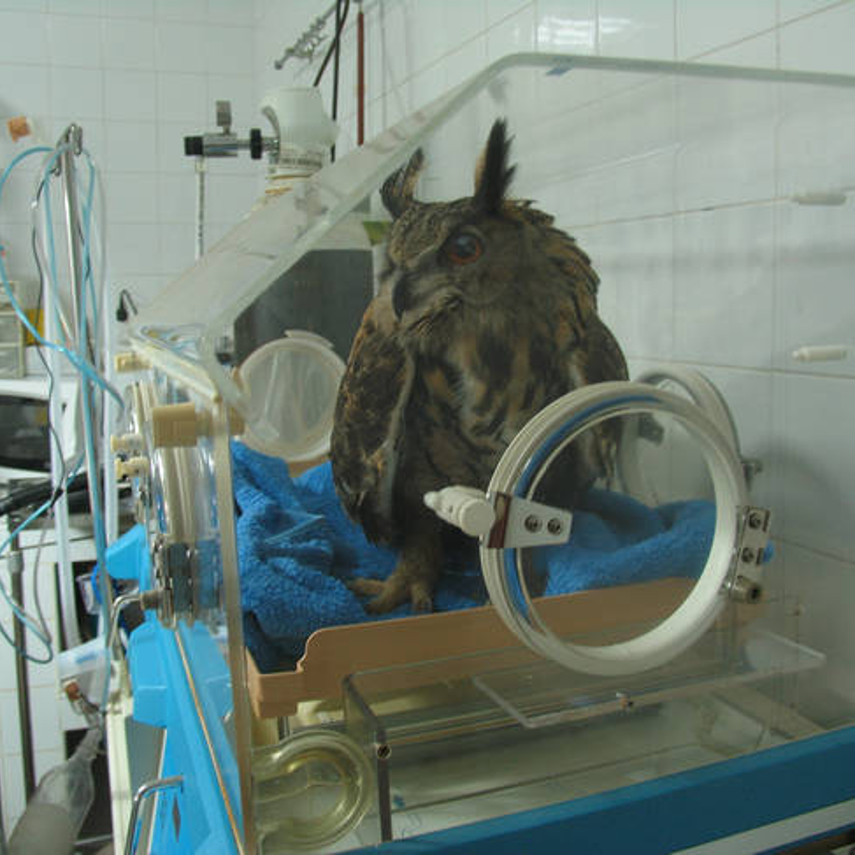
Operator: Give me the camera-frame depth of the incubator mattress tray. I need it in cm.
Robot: 128
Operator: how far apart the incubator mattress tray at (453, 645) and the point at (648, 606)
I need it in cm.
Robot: 23
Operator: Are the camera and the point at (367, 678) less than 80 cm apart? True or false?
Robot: false
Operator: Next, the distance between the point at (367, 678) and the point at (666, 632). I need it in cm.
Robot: 33
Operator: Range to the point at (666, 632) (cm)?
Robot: 127
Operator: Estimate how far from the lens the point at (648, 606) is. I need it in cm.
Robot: 131
